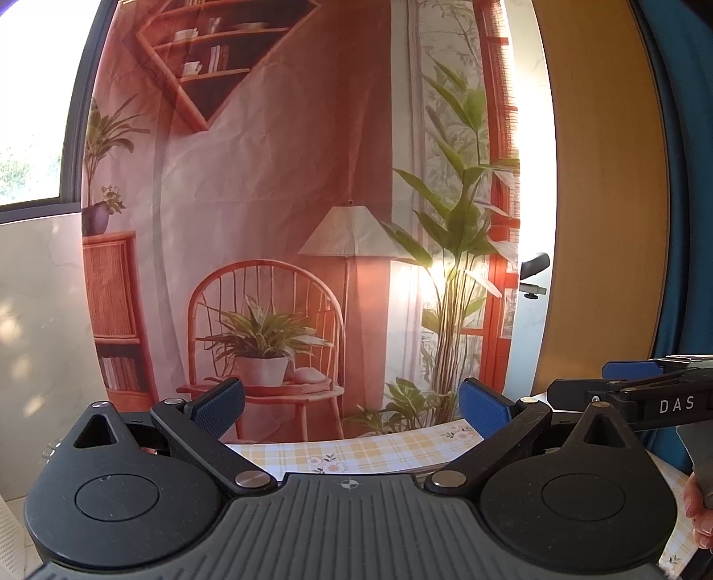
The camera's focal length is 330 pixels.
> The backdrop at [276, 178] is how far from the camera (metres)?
The backdrop at [276, 178] sits about 0.745 metres away.
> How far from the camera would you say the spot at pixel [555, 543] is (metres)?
Approximately 0.036 metres.
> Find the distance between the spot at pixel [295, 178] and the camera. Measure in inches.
Somewhere near 29.5 inches.
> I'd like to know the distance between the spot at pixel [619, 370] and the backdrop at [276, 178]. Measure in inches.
They're about 29.7 inches apart.
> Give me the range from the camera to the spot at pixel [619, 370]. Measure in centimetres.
19.2 centimetres or so.
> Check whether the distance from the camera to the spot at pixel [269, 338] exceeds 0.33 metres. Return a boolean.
True
